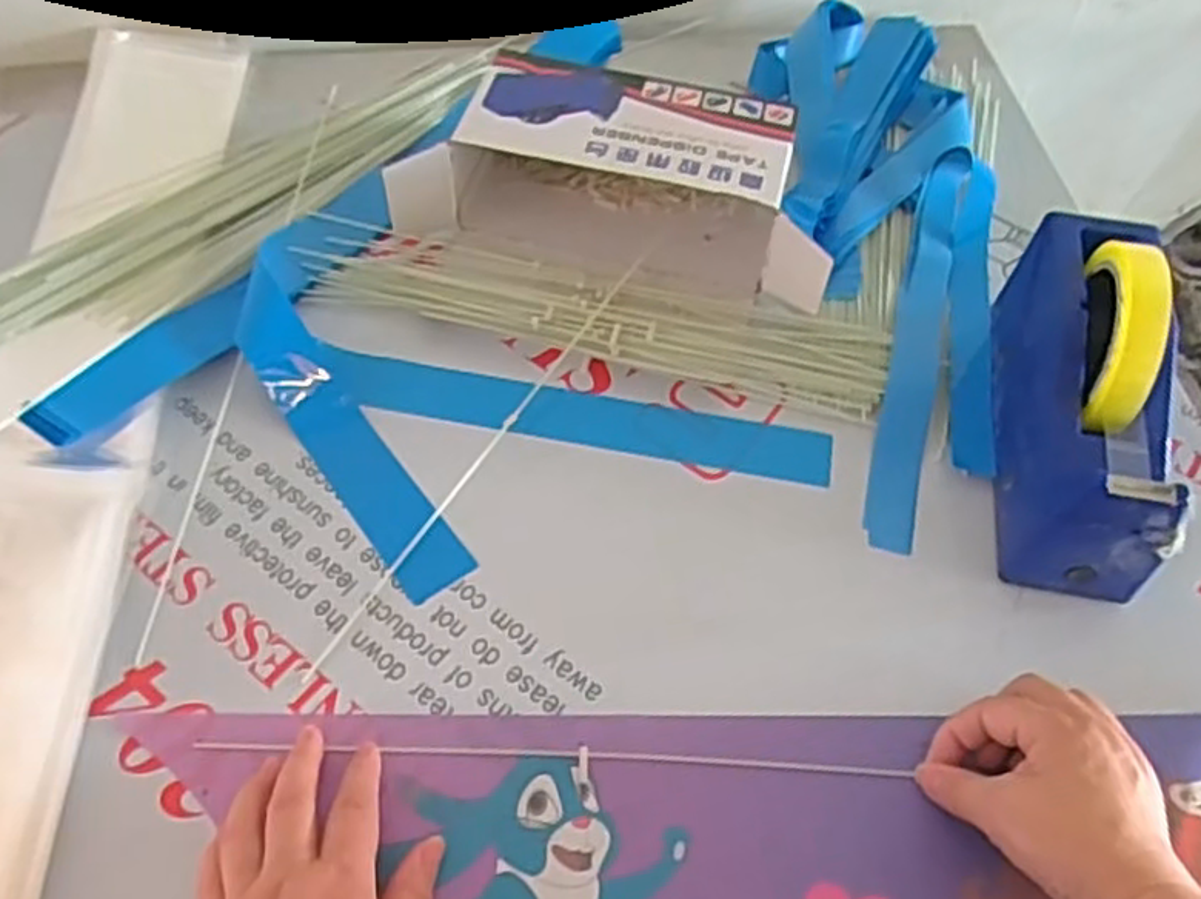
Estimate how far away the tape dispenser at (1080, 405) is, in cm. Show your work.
Edges: (1095, 216), (1092, 600)
Physical size ≈ 21.1 cm
Apparent size = √((1095 - 1092)² + (600 - 216)²) = 384 px
Focal length ≈ 990 px
Depth = focal length · physical size / apparent size = 990 · 21.1 / 384 = 54.4 cm
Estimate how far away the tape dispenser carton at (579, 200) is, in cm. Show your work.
Edges: (382, 177), (827, 253)
Physical size ≈ 30.0 cm
Apparent size = √((827 - 382)² + (253 - 177)²) = 451 px
Depth = focal length · physical size / apparent size = 990 · 30.0 / 451 = 65.9 cm
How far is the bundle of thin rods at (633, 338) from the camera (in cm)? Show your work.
Edges: (328, 270), (886, 380)
Physical size ≈ 36.6 cm
Apparent size = √((886 - 328)² + (380 - 270)²) = 569 px
Depth = focal length · physical size / apparent size = 990 · 36.6 / 569 = 63.7 cm
